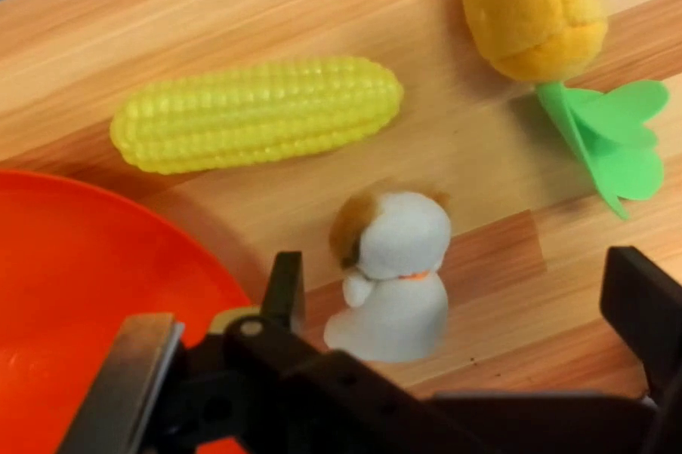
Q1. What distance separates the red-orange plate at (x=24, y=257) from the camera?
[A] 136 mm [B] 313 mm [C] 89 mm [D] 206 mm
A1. [D] 206 mm

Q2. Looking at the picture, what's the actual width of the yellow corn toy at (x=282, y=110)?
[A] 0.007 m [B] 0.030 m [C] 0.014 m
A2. [B] 0.030 m

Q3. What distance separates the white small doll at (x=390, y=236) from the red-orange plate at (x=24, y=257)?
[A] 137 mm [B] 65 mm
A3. [A] 137 mm

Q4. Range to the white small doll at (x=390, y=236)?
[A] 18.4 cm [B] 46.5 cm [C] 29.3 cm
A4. [A] 18.4 cm

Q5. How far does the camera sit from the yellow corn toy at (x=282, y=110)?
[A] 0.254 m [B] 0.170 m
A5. [B] 0.170 m

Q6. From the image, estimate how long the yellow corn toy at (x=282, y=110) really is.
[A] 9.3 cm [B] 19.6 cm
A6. [A] 9.3 cm

